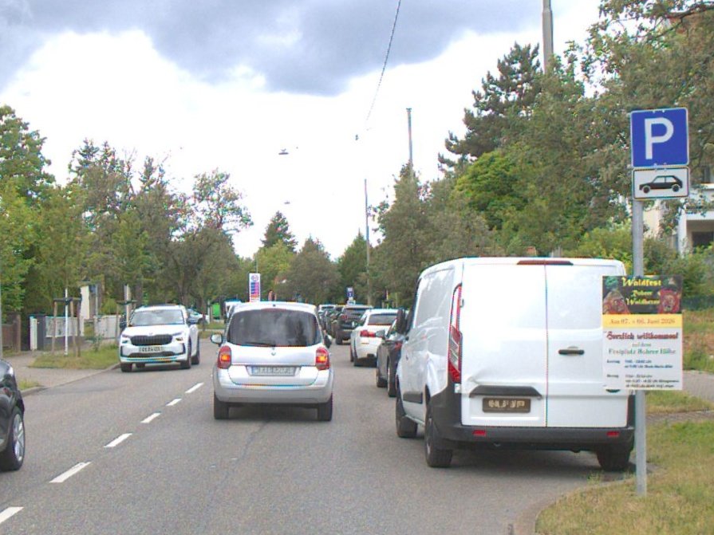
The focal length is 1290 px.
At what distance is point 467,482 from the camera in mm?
11700

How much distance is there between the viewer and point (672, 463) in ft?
40.5

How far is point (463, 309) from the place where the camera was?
12.1 metres

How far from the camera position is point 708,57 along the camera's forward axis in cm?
1077

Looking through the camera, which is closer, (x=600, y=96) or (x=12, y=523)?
(x=12, y=523)

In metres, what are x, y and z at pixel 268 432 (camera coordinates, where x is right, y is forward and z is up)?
(-1.12, 16.13, -1.98)

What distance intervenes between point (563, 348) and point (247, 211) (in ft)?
198

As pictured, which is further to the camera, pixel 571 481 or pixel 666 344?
pixel 666 344

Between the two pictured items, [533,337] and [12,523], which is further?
[533,337]

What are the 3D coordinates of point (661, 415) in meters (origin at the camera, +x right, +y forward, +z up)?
(3.96, 17.16, -1.85)

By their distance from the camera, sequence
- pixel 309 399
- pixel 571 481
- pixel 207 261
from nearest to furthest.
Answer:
pixel 571 481 → pixel 309 399 → pixel 207 261

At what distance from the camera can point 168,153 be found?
54.4 meters

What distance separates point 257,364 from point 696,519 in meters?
8.63

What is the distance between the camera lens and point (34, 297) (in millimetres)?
47156

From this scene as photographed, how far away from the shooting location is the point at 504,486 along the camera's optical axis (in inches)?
448

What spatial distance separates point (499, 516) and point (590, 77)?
10252 millimetres

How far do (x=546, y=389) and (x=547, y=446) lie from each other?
3.63 ft

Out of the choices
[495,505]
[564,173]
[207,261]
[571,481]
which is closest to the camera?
[495,505]

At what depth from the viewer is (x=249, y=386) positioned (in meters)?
16.7

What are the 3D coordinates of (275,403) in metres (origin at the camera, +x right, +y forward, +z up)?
(-1.07, 16.76, -1.70)

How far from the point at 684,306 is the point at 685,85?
102 ft

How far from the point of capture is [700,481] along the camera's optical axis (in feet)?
34.4

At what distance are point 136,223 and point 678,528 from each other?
4646cm
